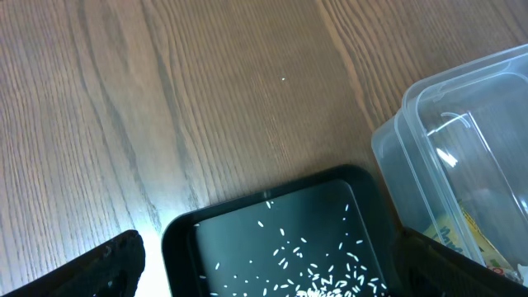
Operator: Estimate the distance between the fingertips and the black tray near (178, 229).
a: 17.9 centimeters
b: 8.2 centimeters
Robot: a
